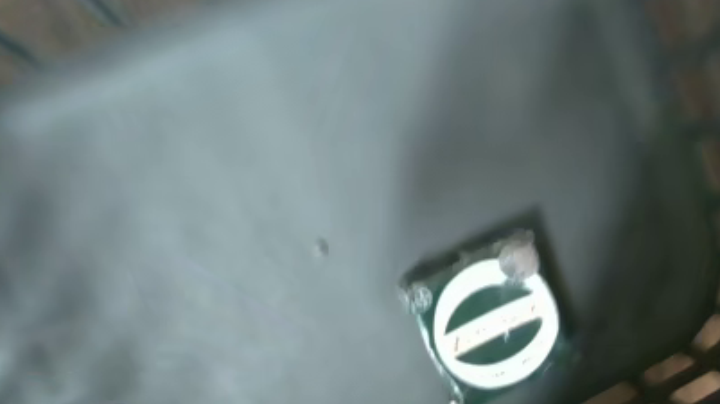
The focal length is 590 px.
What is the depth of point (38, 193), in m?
0.243
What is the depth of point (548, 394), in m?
0.279
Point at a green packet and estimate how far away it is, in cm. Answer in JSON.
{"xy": [476, 295], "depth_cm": 27.0}
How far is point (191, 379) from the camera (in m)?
0.258
